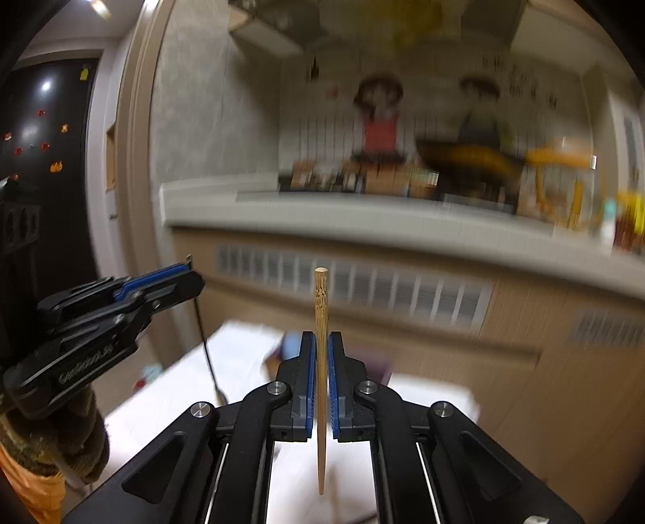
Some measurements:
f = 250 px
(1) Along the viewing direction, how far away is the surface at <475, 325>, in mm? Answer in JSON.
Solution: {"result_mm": 357}
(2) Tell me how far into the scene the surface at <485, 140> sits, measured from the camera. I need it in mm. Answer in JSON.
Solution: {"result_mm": 651}
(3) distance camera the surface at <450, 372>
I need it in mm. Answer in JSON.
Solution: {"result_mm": 403}
